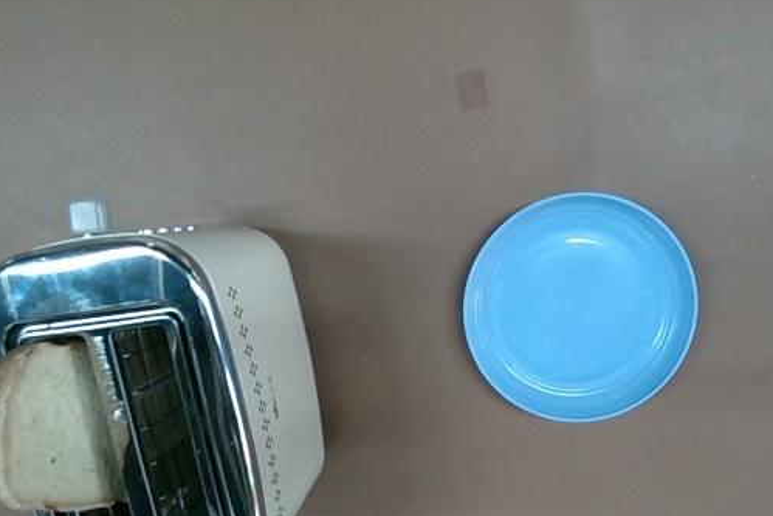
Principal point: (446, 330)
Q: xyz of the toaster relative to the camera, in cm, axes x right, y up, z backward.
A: (-15.6, 1.1, -35.8)
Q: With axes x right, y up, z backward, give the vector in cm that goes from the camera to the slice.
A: (-23.3, -7.3, -34.8)
